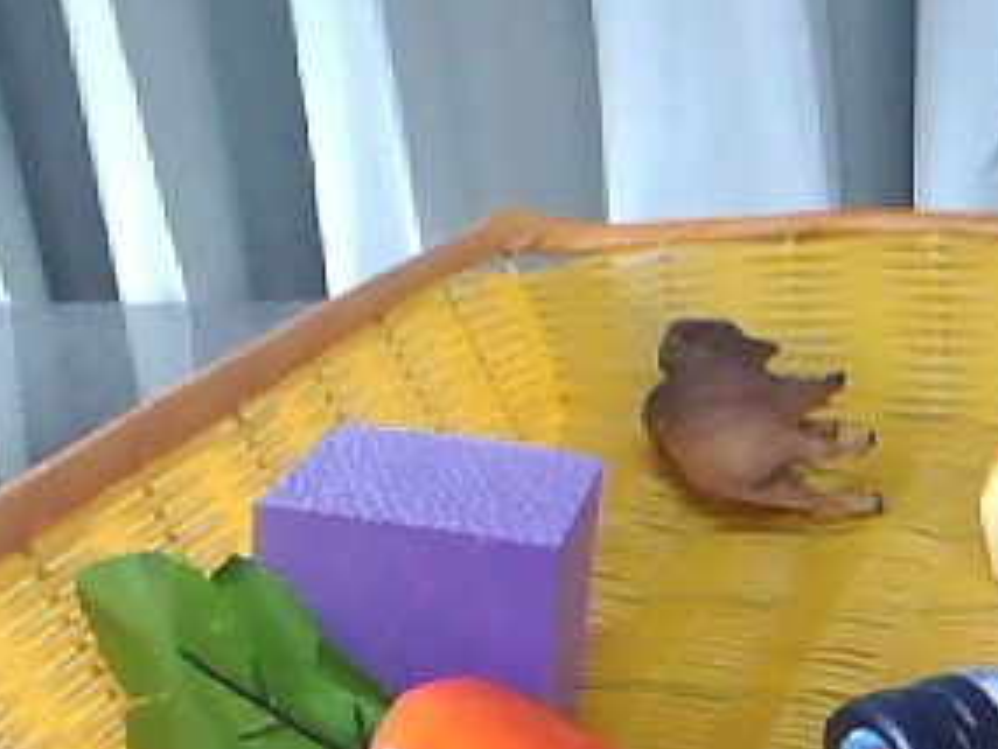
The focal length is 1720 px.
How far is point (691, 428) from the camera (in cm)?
49.9
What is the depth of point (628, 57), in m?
0.742
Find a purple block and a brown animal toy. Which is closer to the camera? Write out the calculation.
Purple block: pixel (435, 551), depth ≈ 33.1 cm
Brown animal toy: pixel (730, 421), depth ≈ 49.5 cm
Compare the depths: 33.1 < 49.5
Answer: purple block
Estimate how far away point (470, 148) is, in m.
0.788
